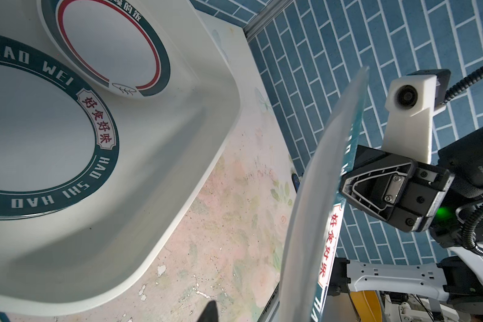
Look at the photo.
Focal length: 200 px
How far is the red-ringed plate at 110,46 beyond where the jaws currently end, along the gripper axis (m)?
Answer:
0.337 m
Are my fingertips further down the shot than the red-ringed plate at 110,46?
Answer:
yes
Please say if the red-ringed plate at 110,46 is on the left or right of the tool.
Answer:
left
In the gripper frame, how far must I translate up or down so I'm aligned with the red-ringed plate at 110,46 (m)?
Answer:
up 0.132 m
